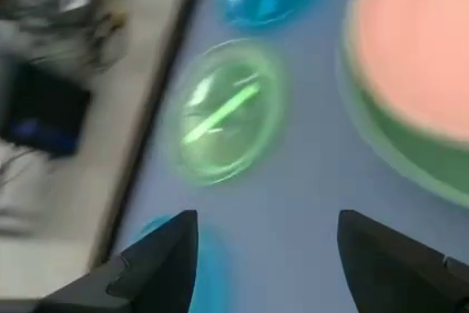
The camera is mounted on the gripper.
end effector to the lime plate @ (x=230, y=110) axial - 28.7 cm
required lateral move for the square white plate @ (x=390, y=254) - Square white plate not found
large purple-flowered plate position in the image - No large purple-flowered plate in view
